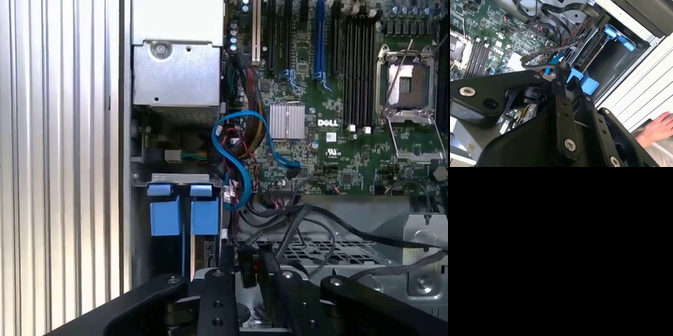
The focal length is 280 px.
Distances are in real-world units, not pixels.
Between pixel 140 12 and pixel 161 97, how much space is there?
0.203ft

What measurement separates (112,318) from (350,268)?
25.8 cm

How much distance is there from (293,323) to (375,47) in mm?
383

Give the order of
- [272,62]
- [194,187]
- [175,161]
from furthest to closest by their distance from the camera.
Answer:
[272,62]
[175,161]
[194,187]

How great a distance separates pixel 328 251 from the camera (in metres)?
0.32

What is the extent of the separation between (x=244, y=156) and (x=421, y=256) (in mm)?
204

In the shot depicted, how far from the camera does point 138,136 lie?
22.5 centimetres

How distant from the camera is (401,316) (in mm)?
81

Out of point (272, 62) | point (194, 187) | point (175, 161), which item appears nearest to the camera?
point (194, 187)

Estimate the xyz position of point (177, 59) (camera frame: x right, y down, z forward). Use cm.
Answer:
(-3.3, -8.2, 20.0)

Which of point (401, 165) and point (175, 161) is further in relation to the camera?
point (401, 165)

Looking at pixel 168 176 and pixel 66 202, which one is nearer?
pixel 168 176

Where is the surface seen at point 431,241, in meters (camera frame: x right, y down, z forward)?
(0.212, 0.071, 0.279)

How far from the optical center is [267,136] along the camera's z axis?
332 mm

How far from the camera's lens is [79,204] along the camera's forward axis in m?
0.35

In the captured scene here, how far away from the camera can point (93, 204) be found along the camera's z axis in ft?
1.17

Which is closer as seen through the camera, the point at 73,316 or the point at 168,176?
the point at 168,176

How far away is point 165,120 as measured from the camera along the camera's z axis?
262mm

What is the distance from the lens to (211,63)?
0.20 meters

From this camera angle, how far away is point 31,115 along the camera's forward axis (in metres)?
0.35

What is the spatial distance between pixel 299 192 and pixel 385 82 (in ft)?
0.59

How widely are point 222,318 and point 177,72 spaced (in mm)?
169

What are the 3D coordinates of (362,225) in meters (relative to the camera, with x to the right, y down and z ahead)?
(0.188, 0.073, 0.372)
